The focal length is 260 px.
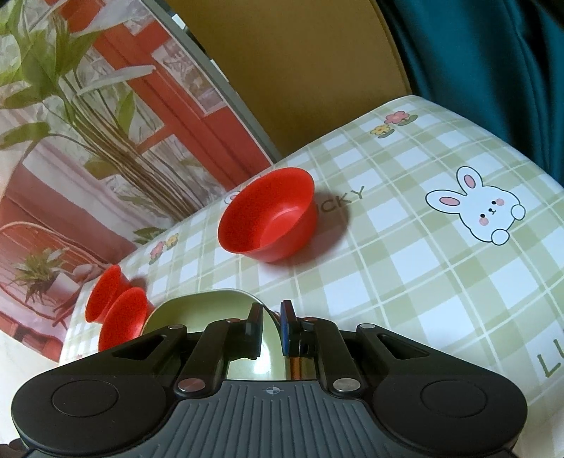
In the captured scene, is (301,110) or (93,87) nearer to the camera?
(93,87)

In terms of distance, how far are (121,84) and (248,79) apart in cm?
22.3

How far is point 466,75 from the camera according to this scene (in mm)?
246

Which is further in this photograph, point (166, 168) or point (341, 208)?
point (166, 168)

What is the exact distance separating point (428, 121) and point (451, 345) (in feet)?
1.002

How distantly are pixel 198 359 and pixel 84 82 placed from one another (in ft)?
1.581

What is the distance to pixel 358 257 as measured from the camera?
0.777ft

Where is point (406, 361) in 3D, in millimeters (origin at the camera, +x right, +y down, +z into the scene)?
(38, 32, 61)

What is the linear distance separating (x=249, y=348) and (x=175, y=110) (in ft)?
1.376

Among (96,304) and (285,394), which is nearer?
(285,394)

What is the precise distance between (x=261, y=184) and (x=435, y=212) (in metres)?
0.198

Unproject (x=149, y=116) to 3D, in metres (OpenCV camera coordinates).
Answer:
(-0.206, -0.223, 0.378)

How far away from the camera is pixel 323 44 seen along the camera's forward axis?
1.131 feet

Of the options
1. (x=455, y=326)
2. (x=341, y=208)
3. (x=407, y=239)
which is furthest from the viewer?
(x=341, y=208)

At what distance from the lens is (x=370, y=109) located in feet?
1.394

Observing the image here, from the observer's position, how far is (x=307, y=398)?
5.3cm

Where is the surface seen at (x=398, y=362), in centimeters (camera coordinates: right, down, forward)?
(3.5, 3.2, 6.2)

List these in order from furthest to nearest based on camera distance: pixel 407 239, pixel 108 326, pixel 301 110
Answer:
pixel 301 110 > pixel 108 326 > pixel 407 239

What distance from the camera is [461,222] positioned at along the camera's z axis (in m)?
0.191

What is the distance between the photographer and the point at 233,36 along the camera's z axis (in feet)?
1.128

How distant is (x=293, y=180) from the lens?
29.4cm

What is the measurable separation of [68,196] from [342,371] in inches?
23.96

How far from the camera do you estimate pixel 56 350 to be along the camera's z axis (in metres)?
0.778
